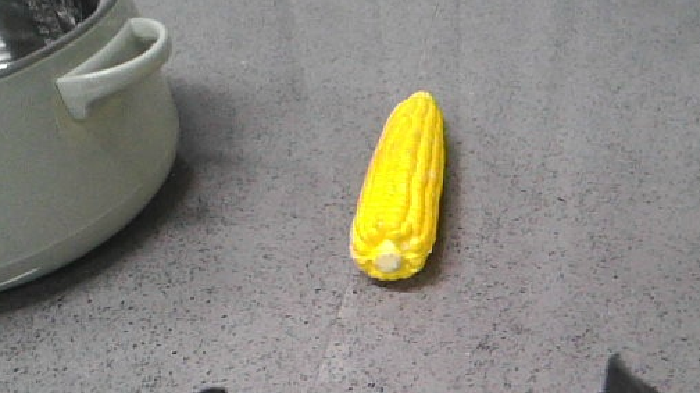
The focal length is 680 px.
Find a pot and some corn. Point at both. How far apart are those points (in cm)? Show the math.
Pot: at (71, 115), depth ≈ 36.2 cm
Corn: at (399, 204), depth ≈ 38.0 cm
Offset in the image plane ≈ 17.8 cm
Depth offset = 38.0 - 36.2 = 1.8 cm
Straight-line distance = sqrt(offset in the image plane^2 + depth offset^2) = sqrt(17.8^2 + 1.8^2) = 17.9 cm
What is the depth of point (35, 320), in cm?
39.2
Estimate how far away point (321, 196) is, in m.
0.463
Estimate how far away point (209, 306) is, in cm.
39.4
